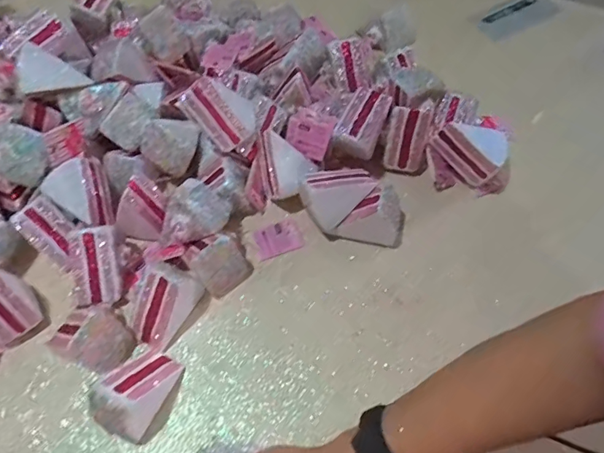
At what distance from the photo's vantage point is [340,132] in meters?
0.65

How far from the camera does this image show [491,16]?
1.70m

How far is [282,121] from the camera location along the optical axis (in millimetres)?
710

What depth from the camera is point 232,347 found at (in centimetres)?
55.4

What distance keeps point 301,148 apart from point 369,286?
0.693 ft

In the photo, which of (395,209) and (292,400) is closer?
(292,400)

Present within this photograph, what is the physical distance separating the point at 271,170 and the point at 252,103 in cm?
10.5

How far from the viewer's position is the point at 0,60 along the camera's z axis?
26.45 inches

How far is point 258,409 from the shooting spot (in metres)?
0.52

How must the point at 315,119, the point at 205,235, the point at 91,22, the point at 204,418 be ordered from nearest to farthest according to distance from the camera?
the point at 204,418 → the point at 205,235 → the point at 315,119 → the point at 91,22

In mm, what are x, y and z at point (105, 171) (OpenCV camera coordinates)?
(-268, -75, 646)

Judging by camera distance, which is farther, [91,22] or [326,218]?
[91,22]

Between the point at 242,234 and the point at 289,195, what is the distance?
82 millimetres

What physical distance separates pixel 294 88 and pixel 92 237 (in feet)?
1.14

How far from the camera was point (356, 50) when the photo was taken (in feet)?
2.65

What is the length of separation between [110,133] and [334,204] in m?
0.32

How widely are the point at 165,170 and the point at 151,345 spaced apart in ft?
0.80

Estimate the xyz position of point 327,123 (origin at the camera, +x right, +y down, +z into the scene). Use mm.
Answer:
(35, -142, 656)

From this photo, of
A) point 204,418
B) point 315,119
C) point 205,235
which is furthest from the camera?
point 315,119

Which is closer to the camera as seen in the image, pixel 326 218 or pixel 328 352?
pixel 328 352

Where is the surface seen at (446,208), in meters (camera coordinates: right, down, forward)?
(0.218, -0.027, 0.714)

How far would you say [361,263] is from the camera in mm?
634

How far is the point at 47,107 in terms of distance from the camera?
669 mm
